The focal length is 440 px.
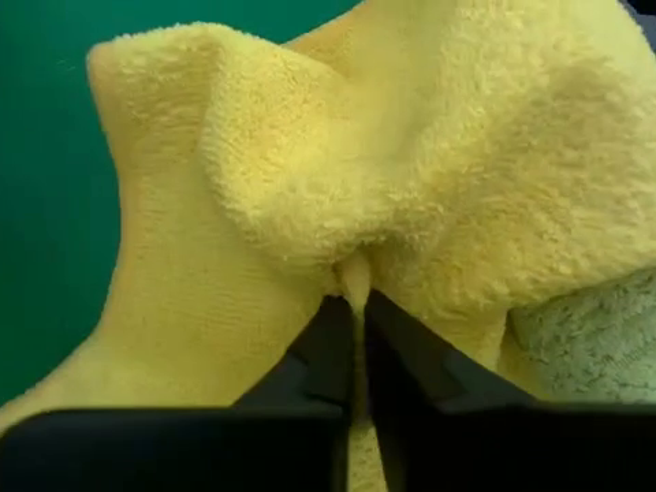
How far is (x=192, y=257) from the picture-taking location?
112 mm

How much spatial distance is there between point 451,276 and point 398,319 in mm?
27

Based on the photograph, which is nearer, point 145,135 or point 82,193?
point 145,135

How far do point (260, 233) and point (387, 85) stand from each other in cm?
5.1

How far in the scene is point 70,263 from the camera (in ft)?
0.425

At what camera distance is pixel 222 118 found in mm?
108

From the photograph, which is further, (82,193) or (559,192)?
(82,193)

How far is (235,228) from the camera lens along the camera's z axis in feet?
0.355

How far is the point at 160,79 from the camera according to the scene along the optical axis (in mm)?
107

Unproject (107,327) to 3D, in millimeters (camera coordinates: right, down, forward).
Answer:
(-58, 21, 114)

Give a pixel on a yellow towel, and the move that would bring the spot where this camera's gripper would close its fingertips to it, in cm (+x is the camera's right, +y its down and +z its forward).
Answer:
[418,164], offset (1.5, -3.7, -0.8)

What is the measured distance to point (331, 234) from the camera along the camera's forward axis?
10.0cm

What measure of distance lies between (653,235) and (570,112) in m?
0.033

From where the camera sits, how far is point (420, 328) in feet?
0.276

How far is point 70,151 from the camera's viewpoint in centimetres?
13.4

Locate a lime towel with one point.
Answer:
(617, 343)

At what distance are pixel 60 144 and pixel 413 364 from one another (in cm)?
12.6

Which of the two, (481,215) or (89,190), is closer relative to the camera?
(481,215)

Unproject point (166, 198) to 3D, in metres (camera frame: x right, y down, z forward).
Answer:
(-0.042, -0.012, 0.114)
